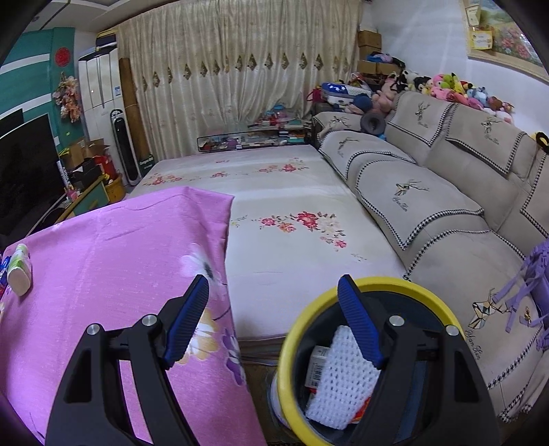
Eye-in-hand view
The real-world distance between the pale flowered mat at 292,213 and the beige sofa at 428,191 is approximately 0.741 m.
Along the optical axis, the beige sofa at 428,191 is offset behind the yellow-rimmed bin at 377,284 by 0.535 m.
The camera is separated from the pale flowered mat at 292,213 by 1.184 m.
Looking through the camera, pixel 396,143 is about 1.456 m away.
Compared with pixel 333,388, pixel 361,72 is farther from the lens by 1.568 m.
